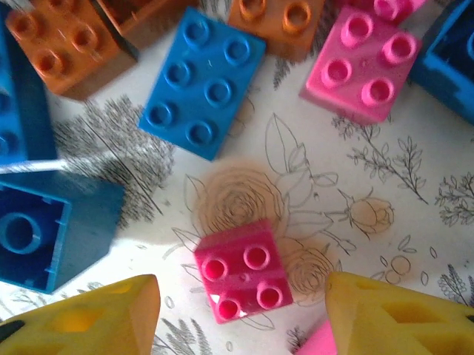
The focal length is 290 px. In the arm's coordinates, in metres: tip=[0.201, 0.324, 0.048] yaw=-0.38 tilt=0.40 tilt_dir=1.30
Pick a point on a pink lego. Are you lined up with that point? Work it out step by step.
Pink lego: pixel (238, 259)
Going straight down, the gripper lands at: (244, 270)
Offset right in the picture ≈ -0.002 m
Offset up in the picture ≈ 0.005 m
Picture right, in the arm's axes = (cos(yaw), sin(yaw)) = (cos(-0.38), sin(-0.38)) = (0.929, -0.371)
Picture up, in the arm's axes = (-sin(yaw), cos(yaw)) = (0.371, 0.929)
Move = offset right × picture right + offset up × picture up = -0.002 × (0.929, -0.371) + 0.005 × (0.371, 0.929) = (0.000, 0.005) m
Goal = tip + move = (0.201, 0.324) + (0.000, 0.005) = (0.201, 0.329) m
Distance to move = √(0.000² + 0.005²) = 0.005 m
Lined up (within 0.02 m)? 0.005 < 0.02, so yes
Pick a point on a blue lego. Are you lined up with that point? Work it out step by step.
Blue lego: pixel (71, 214)
Going straight down, the gripper lands at: (244, 270)
Offset right in the picture ≈ -0.053 m
Offset up in the picture ≈ 0.025 m
Picture right, in the arm's axes = (cos(yaw), sin(yaw)) = (cos(-0.38), sin(-0.38)) = (0.929, -0.371)
Picture up, in the arm's axes = (-sin(yaw), cos(yaw)) = (0.371, 0.929)
Move = offset right × picture right + offset up × picture up = -0.053 × (0.929, -0.371) + 0.025 × (0.371, 0.929) = (-0.040, 0.043) m
Goal = tip + move = (0.201, 0.324) + (-0.040, 0.043) = (0.161, 0.367) m
Distance to move = √((-0.040)² + 0.043²) = 0.059 m
Lined up (within 0.02 m)? 0.059 ≥ 0.02, so no
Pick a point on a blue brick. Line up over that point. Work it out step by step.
Blue brick: pixel (211, 64)
Going straight down, the gripper lands at: (244, 270)
Offset right in the picture ≈ -0.010 m
Offset up in the picture ≈ 0.076 m
Picture right, in the arm's axes = (cos(yaw), sin(yaw)) = (cos(-0.38), sin(-0.38)) = (0.929, -0.371)
Picture up, in the arm's axes = (-sin(yaw), cos(yaw)) = (0.371, 0.929)
Move = offset right × picture right + offset up × picture up = -0.010 × (0.929, -0.371) + 0.076 × (0.371, 0.929) = (0.019, 0.074) m
Goal = tip + move = (0.201, 0.324) + (0.019, 0.074) = (0.220, 0.398) m
Distance to move = √(0.019² + 0.074²) = 0.076 m
Lined up already (within 0.02 m)? 0.076 ≥ 0.02, so no
